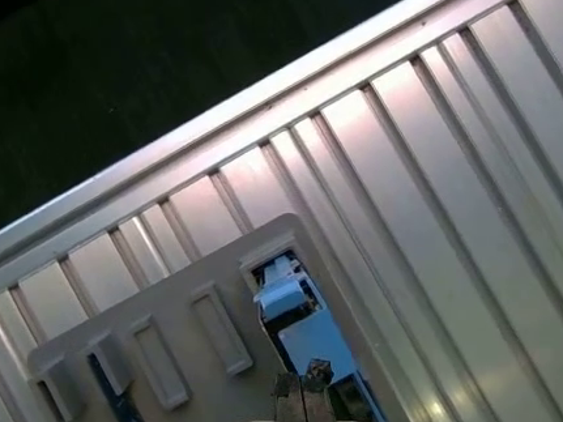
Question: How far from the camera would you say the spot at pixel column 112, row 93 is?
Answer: 114.3 centimeters

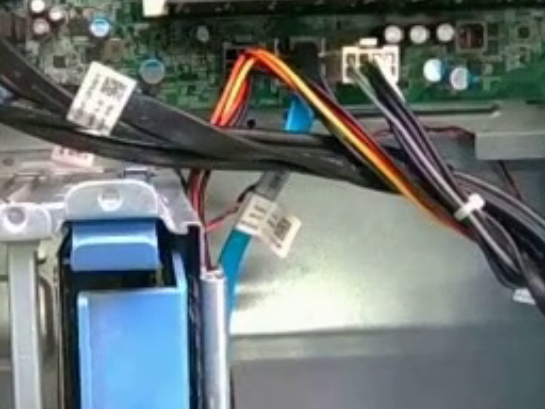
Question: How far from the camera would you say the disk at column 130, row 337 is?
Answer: 16.0 centimeters

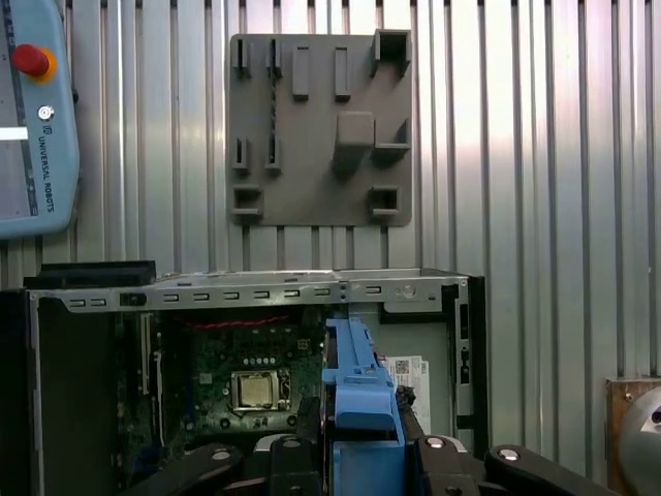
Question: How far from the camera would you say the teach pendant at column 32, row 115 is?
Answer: 42.3 centimeters

